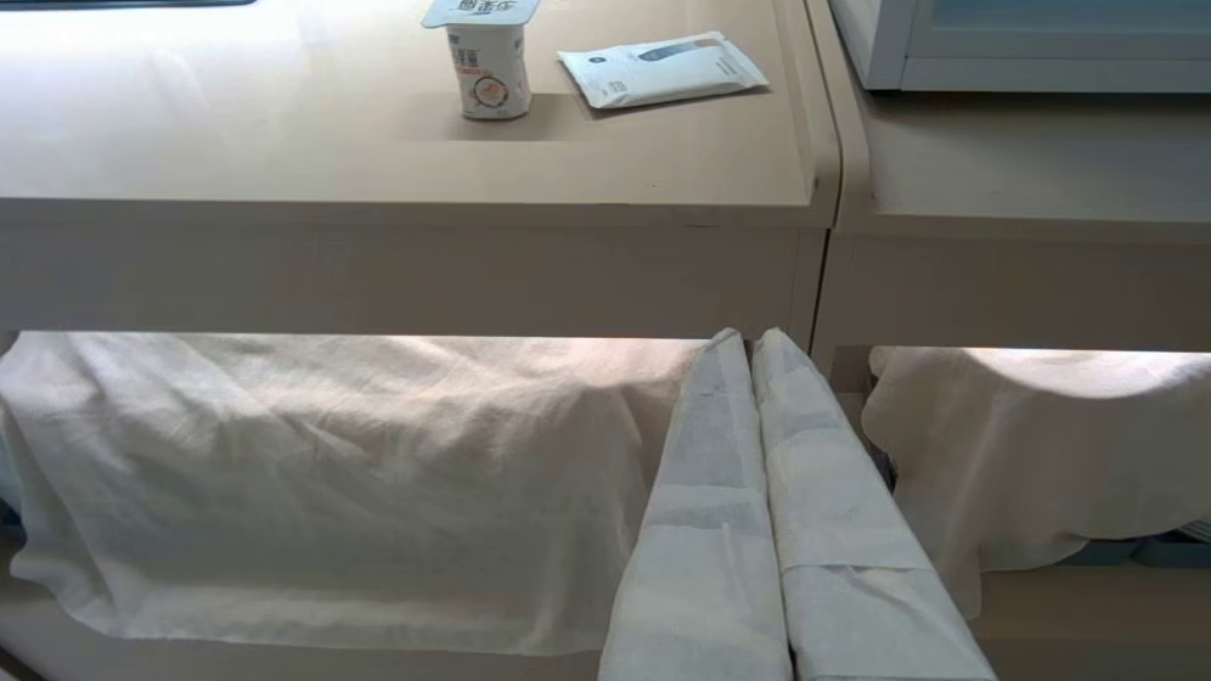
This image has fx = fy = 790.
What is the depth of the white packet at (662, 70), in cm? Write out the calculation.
Real size ≈ 12.2 cm
Endpoints: (576, 82), (749, 59)
Size in pixels = √((749 - 576)² + (82 - 59)²) = 175 px
Distance from the camera = focal length × real size / size in pixels = 790 × 12.2 / 175 = 55.1 cm
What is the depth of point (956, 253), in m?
0.445
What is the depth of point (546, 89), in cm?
52.6
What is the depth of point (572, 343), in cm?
75.9
